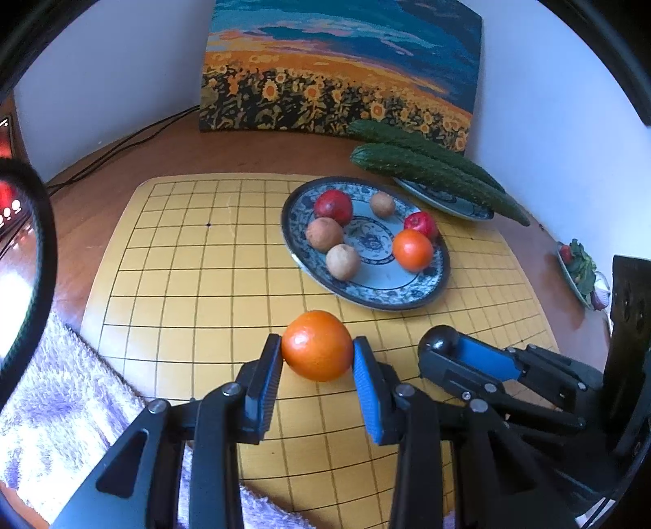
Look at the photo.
toward the yellow grid board at (186,300), the camera-relative depth direction for the sunflower painting: closer
The sunflower painting is the target; the vertical direction the blue patterned plate at (383,285) needs to travel in the image is up.
If the robot picked up the orange at (317,344), it would carry it to the yellow grid board at (186,300) by moving it to the left in the frame.
Shifting the sunflower painting at (285,65) onto where the orange at (317,344) is means going, along the camera's axes, 4.3cm right, 33.6cm down and 15.6cm back.
In this shot, the vertical image direction of the sunflower painting with respect to the yellow grid board at (186,300) is up.
The sunflower painting, when compared with the blue patterned plate at (383,285) in the photo, sits on the left.
Pushing the sunflower painting to the blue patterned plate at (383,285) moves it, in depth from the camera, closer
